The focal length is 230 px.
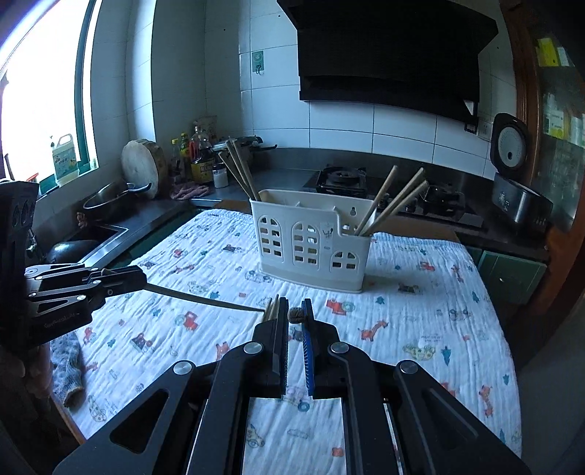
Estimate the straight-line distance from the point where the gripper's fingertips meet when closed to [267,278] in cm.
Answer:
28.7

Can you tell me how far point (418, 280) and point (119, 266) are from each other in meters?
0.839

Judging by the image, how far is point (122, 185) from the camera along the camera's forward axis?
30.45 inches

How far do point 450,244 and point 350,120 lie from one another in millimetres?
820

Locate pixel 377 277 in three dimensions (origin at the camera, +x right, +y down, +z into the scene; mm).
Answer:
(161, 54, 399)

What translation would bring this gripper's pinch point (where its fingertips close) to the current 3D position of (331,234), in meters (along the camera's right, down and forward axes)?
(0.057, -0.057, 0.195)

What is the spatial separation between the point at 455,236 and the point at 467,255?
0.117 metres

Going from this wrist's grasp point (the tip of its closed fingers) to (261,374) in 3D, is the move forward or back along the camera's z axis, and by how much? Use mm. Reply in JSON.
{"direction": "back", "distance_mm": 62}

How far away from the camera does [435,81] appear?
0.651 m

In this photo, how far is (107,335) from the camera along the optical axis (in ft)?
0.891

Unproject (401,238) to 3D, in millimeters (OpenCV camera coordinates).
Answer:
(276, -28, 519)

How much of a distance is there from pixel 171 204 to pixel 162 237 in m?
0.159

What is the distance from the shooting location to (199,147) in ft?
3.061

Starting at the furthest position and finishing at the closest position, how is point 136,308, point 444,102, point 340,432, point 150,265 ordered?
point 444,102 > point 150,265 > point 136,308 > point 340,432

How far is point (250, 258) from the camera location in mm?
465

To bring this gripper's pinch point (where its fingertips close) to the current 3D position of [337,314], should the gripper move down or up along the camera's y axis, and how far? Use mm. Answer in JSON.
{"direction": "down", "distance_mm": 63}

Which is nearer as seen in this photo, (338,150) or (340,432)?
(340,432)

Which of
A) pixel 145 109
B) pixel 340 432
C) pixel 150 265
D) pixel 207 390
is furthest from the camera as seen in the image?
pixel 145 109

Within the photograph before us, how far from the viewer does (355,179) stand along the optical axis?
863mm

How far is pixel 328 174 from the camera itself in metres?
0.890

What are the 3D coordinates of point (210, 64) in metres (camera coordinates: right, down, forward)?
(-0.505, -1.148, 0.976)

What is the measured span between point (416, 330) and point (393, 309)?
5.4cm

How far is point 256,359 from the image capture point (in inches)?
2.80

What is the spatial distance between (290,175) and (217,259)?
0.739m

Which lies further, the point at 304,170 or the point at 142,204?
the point at 304,170

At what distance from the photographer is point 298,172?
1.130m
